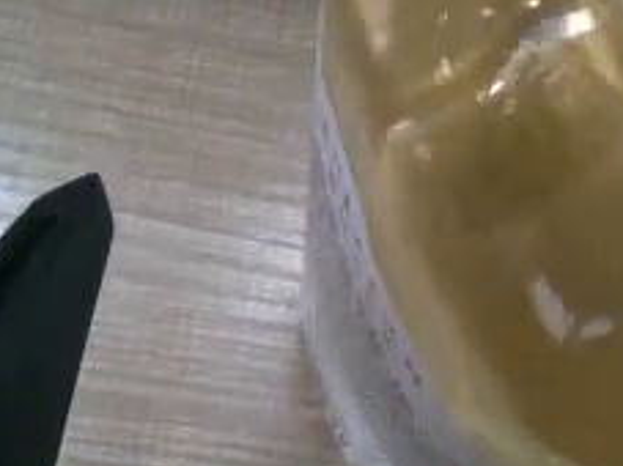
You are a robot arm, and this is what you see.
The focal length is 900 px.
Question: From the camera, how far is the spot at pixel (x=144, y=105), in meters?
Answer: 0.236

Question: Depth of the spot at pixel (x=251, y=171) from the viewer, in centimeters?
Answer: 23.2

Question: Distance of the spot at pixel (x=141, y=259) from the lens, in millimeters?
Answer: 223

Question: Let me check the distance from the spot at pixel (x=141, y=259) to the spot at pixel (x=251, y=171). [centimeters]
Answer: 3.5

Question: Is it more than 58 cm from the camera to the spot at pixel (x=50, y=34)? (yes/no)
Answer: No

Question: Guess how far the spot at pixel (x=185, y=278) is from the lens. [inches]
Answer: 8.7

